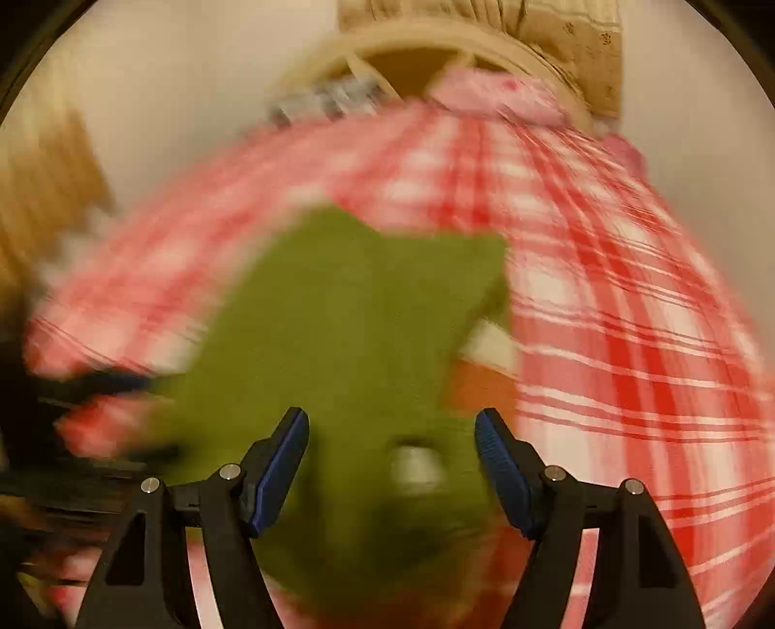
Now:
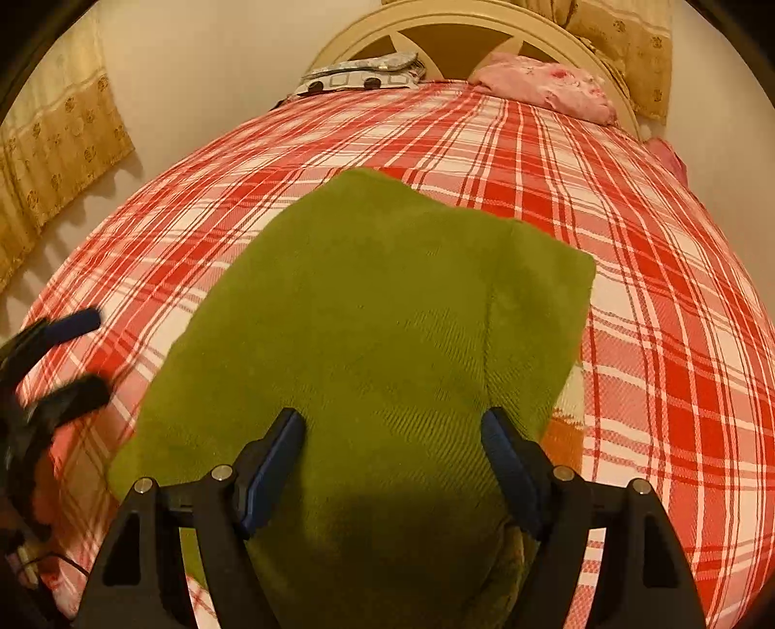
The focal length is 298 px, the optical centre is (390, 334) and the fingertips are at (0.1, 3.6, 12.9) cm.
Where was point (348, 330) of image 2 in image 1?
[336, 342]
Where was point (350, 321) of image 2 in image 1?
[337, 334]
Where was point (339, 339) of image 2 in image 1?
[330, 349]
